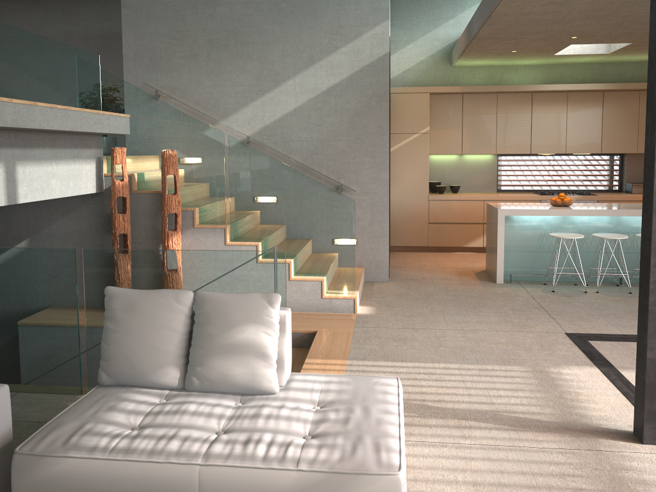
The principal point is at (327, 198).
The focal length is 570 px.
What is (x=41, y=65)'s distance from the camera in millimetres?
4569

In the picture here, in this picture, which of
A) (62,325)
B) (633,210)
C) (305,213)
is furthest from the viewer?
(633,210)

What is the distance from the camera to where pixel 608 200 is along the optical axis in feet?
28.0

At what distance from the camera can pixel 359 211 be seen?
22.6 ft

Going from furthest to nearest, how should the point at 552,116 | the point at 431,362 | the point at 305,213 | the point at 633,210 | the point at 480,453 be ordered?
the point at 552,116 > the point at 633,210 > the point at 305,213 > the point at 431,362 > the point at 480,453

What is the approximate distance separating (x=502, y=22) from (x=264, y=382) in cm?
481

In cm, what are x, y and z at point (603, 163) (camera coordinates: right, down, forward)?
(448, -58, 921)

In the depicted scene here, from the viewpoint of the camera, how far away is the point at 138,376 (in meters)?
2.86

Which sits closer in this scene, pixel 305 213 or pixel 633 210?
pixel 305 213

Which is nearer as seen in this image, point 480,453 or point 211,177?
point 480,453

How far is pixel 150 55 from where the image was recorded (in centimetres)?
703

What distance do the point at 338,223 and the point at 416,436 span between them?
8.82 ft

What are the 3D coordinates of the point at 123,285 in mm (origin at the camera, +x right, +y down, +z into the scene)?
(-1316, 559, 3639)

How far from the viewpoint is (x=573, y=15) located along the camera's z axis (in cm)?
575

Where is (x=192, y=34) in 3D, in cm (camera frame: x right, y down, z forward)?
(-166, -201, 695)

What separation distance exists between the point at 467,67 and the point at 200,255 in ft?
22.5

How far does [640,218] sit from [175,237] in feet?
17.4

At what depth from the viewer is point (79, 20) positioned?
985cm

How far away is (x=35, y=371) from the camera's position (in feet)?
12.3

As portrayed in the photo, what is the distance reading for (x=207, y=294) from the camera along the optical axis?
2954 millimetres

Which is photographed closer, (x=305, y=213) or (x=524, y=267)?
(x=305, y=213)

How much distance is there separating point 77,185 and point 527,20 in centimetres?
482

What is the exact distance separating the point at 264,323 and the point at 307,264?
111 inches
